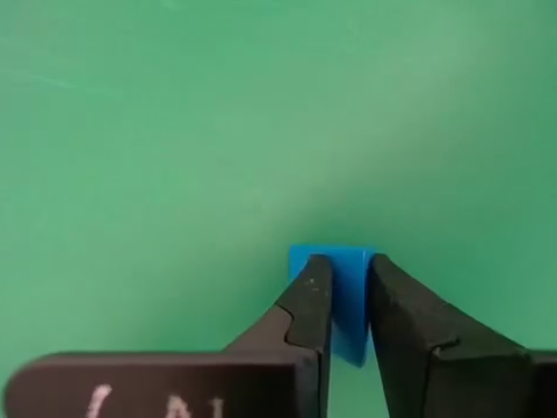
farther one between point x=286, y=253 and point x=322, y=379 - Point x=286, y=253
the small blue block @ x=337, y=258 z distance from camera - 10cm
point x=313, y=269 distance from viewpoint - 9cm
camera depth of point x=139, y=344 - 13cm
the small blue block @ x=337, y=258 distance from point x=139, y=344 - 7cm
point x=113, y=225 distance from point x=136, y=50 - 6cm
